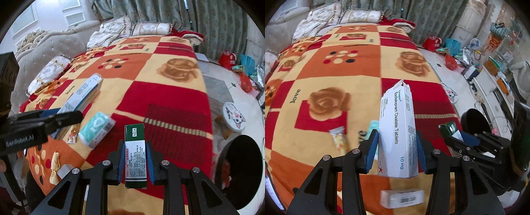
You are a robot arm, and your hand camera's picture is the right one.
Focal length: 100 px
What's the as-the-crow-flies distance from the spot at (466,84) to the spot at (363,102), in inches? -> roughly 71.9 inches
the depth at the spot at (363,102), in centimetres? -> Roughly 24.1 centimetres from the viewpoint.
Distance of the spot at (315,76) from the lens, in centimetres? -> Its depth is about 25.3 centimetres.
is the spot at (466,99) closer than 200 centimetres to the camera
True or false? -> true
